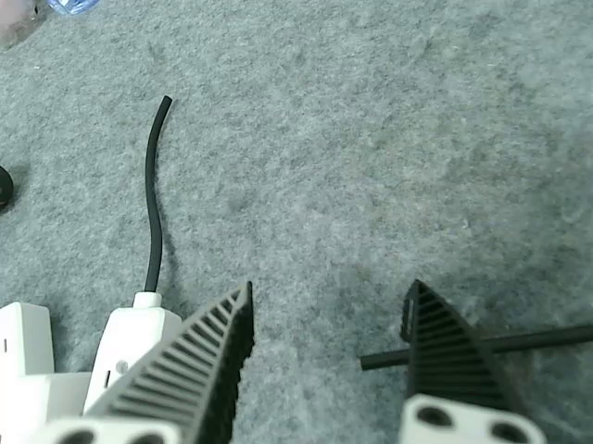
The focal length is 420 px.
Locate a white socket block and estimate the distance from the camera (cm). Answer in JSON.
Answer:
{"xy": [133, 333], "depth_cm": 17.5}

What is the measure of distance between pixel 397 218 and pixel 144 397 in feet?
0.416

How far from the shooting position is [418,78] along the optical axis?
20.6cm

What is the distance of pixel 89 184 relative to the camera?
10.00 inches

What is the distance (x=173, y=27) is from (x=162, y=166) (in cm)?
11.9

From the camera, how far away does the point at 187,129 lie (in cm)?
24.5

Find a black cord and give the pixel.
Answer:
(150, 184)

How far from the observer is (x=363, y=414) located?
5.98 inches

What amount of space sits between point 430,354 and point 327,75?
0.173 m

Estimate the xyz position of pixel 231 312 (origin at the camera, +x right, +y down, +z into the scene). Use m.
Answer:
(-0.017, 0.024, 0.113)

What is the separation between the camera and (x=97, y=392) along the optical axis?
0.169 meters

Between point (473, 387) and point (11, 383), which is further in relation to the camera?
point (11, 383)

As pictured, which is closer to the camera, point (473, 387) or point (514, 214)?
point (473, 387)

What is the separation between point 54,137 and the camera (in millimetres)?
287

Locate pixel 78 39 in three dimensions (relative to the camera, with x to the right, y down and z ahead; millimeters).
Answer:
(-171, -145, 332)

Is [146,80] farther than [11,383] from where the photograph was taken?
Yes

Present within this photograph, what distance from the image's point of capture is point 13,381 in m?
0.173

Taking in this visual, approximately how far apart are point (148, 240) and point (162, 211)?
17 millimetres

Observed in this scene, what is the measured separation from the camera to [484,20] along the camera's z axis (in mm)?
207
